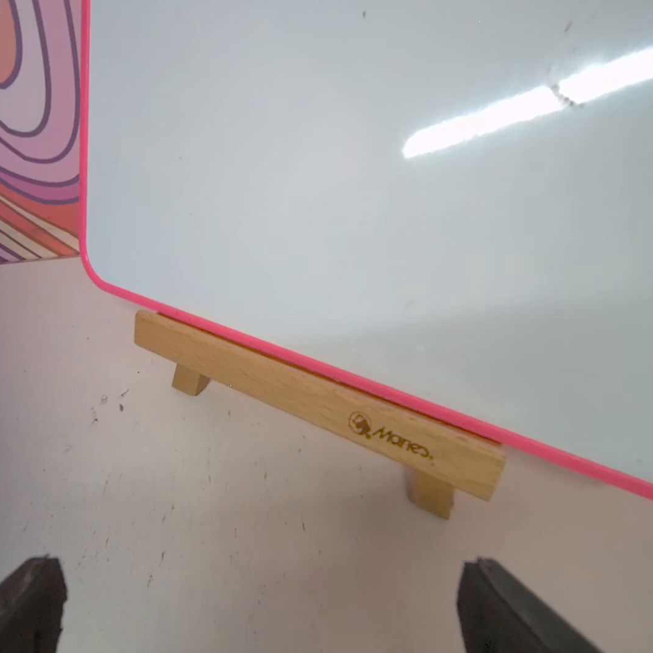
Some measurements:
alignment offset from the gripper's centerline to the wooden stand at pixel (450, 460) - 7.2 cm to the right / 2.5 cm down
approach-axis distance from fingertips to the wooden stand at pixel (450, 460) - 6.9 cm
